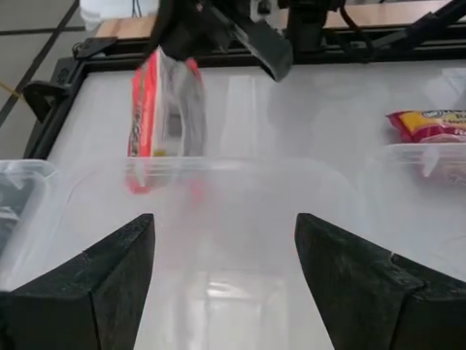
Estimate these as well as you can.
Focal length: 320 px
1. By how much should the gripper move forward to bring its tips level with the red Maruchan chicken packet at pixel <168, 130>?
Around 7.1 in.
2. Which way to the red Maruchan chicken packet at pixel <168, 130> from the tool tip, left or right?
Left.
